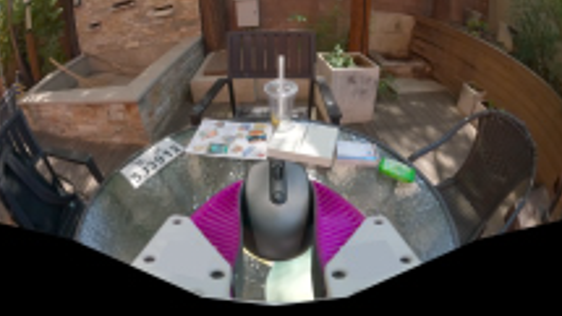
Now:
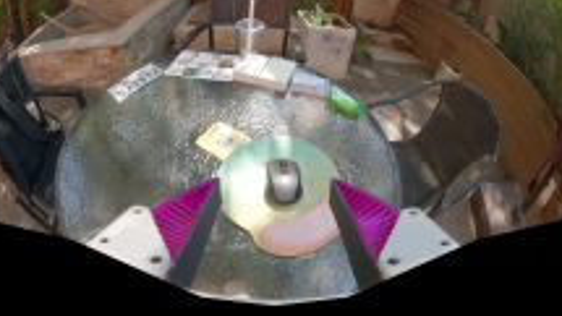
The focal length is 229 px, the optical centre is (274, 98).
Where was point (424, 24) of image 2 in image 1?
[442, 47]
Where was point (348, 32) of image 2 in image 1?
[372, 71]
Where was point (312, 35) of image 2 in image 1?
[336, 79]
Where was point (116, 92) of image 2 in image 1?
[131, 175]
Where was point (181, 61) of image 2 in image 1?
[204, 134]
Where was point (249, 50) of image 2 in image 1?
[281, 117]
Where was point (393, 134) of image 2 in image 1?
[429, 173]
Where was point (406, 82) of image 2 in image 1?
[432, 111]
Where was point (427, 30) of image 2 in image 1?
[445, 52]
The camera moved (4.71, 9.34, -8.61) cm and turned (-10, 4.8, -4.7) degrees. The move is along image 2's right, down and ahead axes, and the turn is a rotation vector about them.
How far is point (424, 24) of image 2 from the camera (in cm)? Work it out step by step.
In image 1: (442, 47)
Lens distortion: too large to triangulate
Depth by eye ≈ 259.0 cm
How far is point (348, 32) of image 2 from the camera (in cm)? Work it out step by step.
In image 1: (372, 71)
Lens distortion: too large to triangulate
Depth by eye ≈ 178.0 cm
